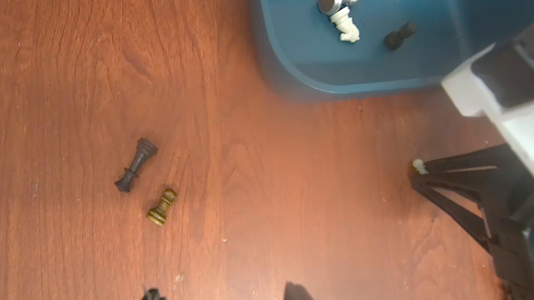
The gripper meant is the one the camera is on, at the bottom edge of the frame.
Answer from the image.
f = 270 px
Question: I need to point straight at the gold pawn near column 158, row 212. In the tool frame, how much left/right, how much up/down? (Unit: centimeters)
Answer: Left 5.5 cm; down 5.9 cm

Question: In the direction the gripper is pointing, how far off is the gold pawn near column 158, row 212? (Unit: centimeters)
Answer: 10.5 cm

